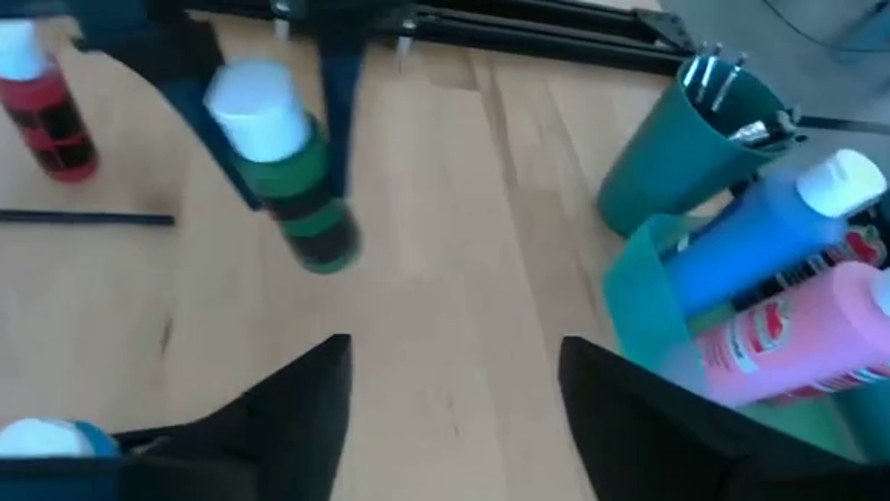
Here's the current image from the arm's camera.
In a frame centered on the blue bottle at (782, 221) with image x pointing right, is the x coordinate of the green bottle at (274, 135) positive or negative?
negative
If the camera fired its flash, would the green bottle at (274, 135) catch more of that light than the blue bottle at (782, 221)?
yes
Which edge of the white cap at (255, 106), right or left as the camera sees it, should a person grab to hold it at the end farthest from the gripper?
left
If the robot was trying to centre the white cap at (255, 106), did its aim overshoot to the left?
no
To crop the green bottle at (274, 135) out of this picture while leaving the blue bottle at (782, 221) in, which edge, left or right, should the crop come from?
left
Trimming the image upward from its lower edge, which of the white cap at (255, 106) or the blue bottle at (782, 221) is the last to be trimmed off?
the white cap
